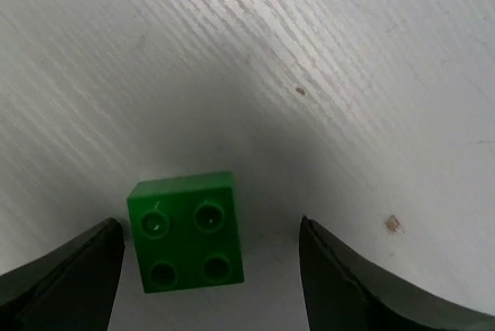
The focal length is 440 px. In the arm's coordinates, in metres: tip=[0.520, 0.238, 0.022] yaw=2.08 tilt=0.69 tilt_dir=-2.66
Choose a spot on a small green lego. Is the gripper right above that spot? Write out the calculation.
Small green lego: at (186, 232)
Where the gripper would land: (210, 228)
Gap right in the image ≈ -0.007 m
Gap up in the image ≈ 0.004 m
Image right, in the arm's axes = (cos(yaw), sin(yaw)) = (cos(2.08), sin(2.08)) = (-0.487, 0.873)
Image up, in the arm's axes = (-sin(yaw), cos(yaw)) = (-0.873, -0.487)
Move = gap right · image right + gap up · image up = -0.007 · (-0.487, 0.873) + 0.004 · (-0.873, -0.487) = (0.000, -0.008) m
Goal = tip + move = (0.520, 0.238) + (0.000, -0.008) = (0.520, 0.230) m
Distance to move = √(0.000² + (-0.008)²) = 0.008 m
Lined up (within 0.02 m)? 0.008 < 0.02, so yes
